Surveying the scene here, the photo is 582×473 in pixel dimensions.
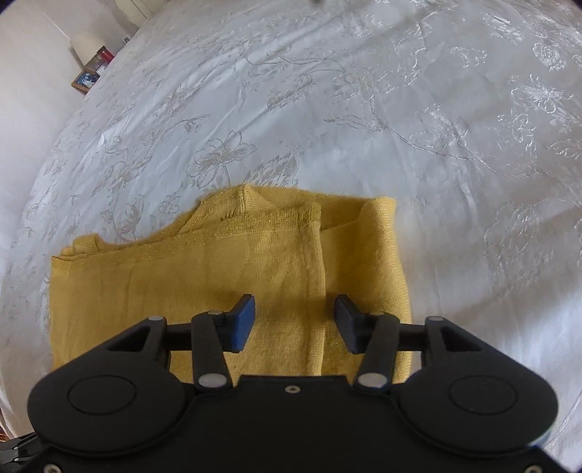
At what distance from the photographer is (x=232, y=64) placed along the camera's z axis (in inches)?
13.47

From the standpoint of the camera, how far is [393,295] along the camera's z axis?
13.8 centimetres

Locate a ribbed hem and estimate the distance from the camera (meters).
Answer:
[276, 218], 0.190 meters

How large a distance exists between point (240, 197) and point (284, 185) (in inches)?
1.38

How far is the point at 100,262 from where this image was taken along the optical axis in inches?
10.66

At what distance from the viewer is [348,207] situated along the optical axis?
176 millimetres

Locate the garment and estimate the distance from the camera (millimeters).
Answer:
(219, 283), 187 millimeters

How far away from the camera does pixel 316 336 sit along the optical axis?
148 mm

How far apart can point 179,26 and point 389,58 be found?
2.887 feet

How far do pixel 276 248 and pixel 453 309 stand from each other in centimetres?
11.7

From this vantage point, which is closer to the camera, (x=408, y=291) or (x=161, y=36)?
(x=408, y=291)

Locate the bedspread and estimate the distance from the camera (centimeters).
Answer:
(400, 110), 19.7 centimeters

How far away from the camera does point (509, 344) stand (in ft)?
0.339

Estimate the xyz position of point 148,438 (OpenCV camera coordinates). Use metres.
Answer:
(-0.027, 0.037, 0.034)

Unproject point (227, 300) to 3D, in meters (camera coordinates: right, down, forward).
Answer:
(-0.045, 0.043, 0.178)

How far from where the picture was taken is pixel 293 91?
0.839 ft

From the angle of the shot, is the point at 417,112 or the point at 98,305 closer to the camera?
the point at 417,112

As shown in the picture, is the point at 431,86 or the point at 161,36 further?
the point at 161,36

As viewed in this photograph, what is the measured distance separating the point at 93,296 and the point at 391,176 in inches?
13.29

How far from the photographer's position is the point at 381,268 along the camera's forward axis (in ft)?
0.474
